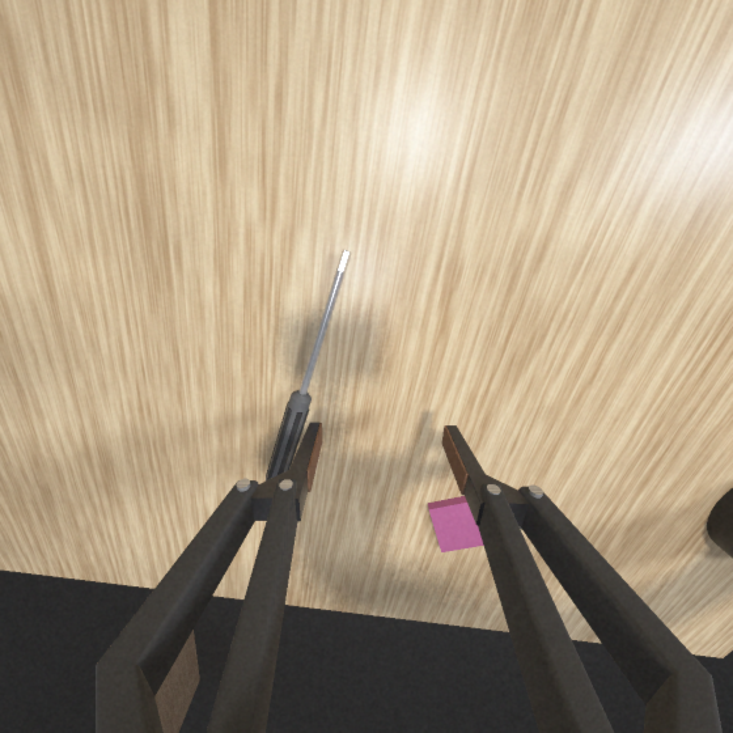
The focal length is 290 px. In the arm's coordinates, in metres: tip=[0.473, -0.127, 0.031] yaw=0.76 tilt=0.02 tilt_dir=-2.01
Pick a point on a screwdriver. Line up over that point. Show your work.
Screwdriver: at (301, 397)
Going straight down, the gripper lands at: (381, 397)
Offset right in the image ≈ -0.047 m
Offset up in the image ≈ 0.004 m
Image right, in the arm's axes = (cos(yaw), sin(yaw)) = (cos(0.76), sin(0.76)) = (0.725, 0.689)
Image up, in the arm's axes = (-sin(yaw), cos(yaw)) = (-0.689, 0.725)
Move = offset right × image right + offset up × image up = -0.047 × (0.725, 0.689) + 0.004 × (-0.689, 0.725) = (-0.037, -0.029) m
Goal = tip + move = (0.473, -0.127) + (-0.037, -0.029) = (0.436, -0.156) m
Distance to move = √((-0.037)² + (-0.029)²) = 0.047 m
Lined up already (within 0.02 m)? 0.047 ≥ 0.02, so no
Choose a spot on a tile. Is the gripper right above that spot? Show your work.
Tile: at (454, 524)
Going straight down, the gripper lands at: (381, 397)
Offset right in the image ≈ 0.059 m
Offset up in the image ≈ -0.100 m
Image right, in the arm's axes = (cos(yaw), sin(yaw)) = (cos(0.76), sin(0.76)) = (0.725, 0.689)
Image up, in the arm's axes = (-sin(yaw), cos(yaw)) = (-0.689, 0.725)
Move = offset right × image right + offset up × image up = 0.059 × (0.725, 0.689) + (-0.100) × (-0.689, 0.725) = (0.112, -0.032) m
Goal = tip + move = (0.473, -0.127) + (0.112, -0.032) = (0.585, -0.159) m
Distance to move = √(0.112² + (-0.032)²) = 0.116 m
Lined up (within 0.02 m)? 0.116 ≥ 0.02, so no
